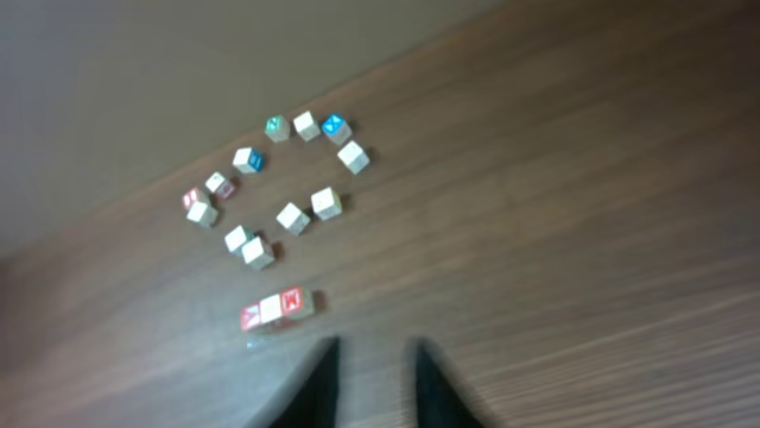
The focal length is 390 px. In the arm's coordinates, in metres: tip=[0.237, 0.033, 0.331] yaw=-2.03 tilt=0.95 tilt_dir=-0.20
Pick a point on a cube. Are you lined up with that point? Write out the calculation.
Cube: at (325, 200)
Where the gripper would land if lowered vertically: (494, 399)
Offset right in the picture ≈ -0.192 m
Offset up in the picture ≈ 0.248 m
Picture right, in the arm's axes = (cos(yaw), sin(yaw)) = (cos(-2.03), sin(-2.03)) = (-0.443, -0.896)
Picture up, in the arm's axes = (-sin(yaw), cos(yaw)) = (0.896, -0.443)
Move = offset right × picture right + offset up × picture up = -0.192 × (-0.443, -0.896) + 0.248 × (0.896, -0.443) = (0.307, 0.062) m
New position = tip + move = (0.237, 0.033) + (0.307, 0.062) = (0.544, 0.095) m
Length of the move = √(0.307² + 0.062²) = 0.313 m
Lined up (within 0.02 m)? 0.313 ≥ 0.02, so no
